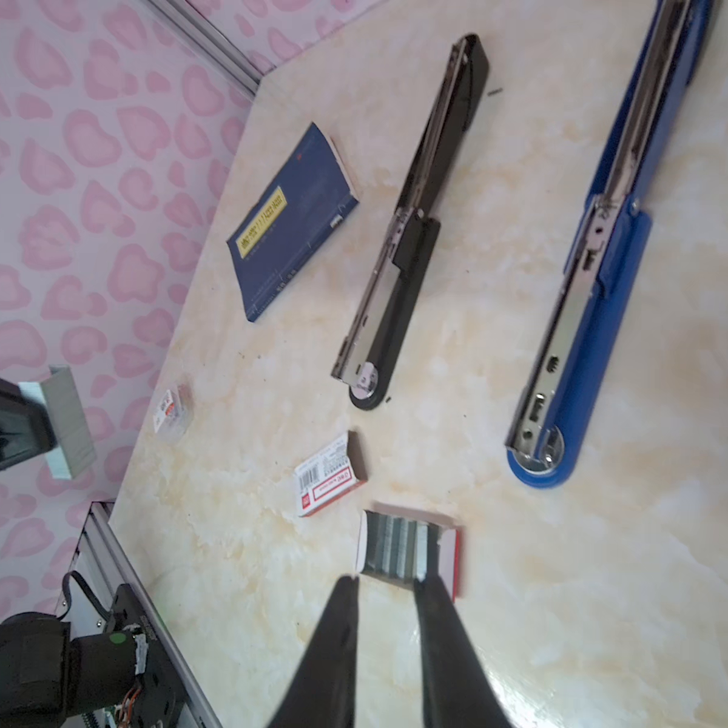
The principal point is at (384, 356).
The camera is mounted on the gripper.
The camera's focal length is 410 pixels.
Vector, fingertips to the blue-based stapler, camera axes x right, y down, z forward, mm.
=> 83, -13, 117
